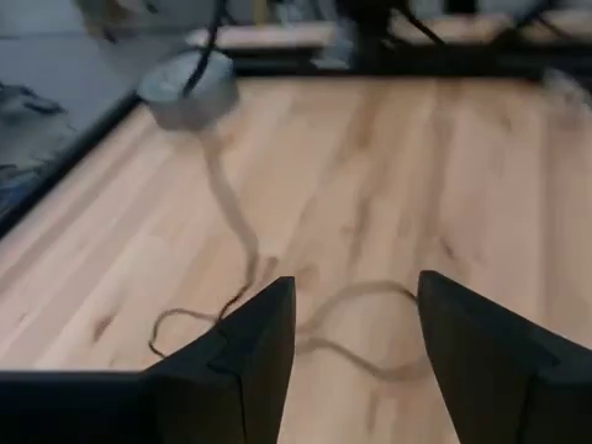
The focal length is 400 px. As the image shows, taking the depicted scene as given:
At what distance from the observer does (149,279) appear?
15.77 inches

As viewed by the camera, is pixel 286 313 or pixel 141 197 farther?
pixel 141 197

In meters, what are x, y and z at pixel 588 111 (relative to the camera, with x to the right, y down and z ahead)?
(0.324, -0.122, 0.421)

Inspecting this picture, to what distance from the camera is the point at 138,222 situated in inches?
18.22

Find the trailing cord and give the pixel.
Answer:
(250, 260)

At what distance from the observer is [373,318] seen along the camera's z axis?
31.8 cm

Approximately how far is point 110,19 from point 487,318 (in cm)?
368.5

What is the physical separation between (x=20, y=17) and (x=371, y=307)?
15.031ft

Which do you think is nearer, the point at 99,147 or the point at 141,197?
the point at 141,197

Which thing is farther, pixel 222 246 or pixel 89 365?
pixel 222 246

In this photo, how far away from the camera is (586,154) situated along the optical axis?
382mm

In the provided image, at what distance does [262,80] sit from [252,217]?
295mm

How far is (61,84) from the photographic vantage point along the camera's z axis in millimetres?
2722

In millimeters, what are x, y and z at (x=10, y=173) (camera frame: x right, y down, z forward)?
(-1439, -246, 2085)

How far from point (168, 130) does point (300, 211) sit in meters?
0.279

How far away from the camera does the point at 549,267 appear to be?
1.023 feet

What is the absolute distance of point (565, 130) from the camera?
1.351 feet

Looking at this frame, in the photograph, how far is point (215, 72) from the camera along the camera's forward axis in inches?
22.51
